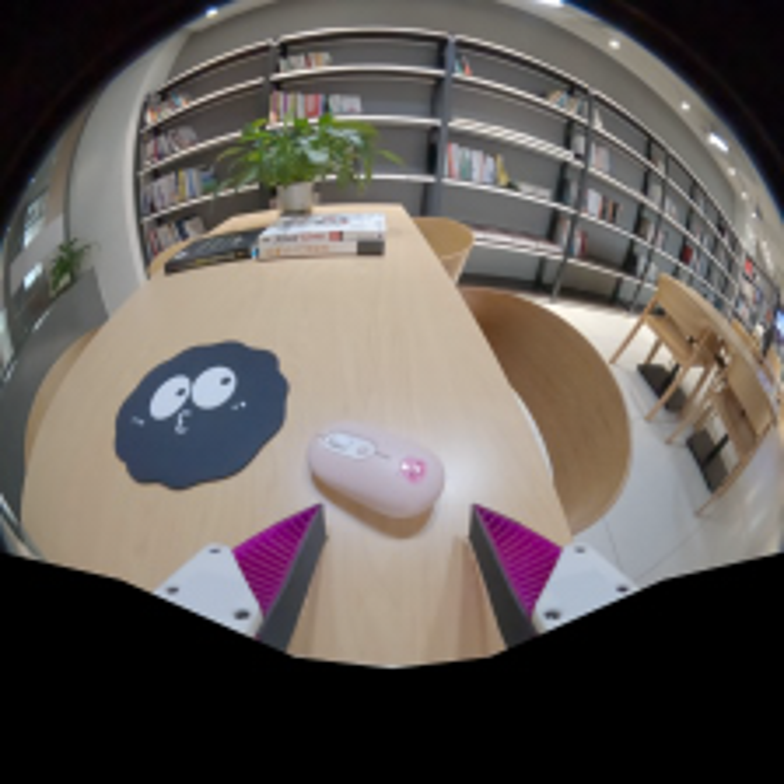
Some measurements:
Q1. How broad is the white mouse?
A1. approximately 51 millimeters

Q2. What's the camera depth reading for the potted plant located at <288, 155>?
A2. approximately 521 millimeters

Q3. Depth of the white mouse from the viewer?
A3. approximately 195 millimeters

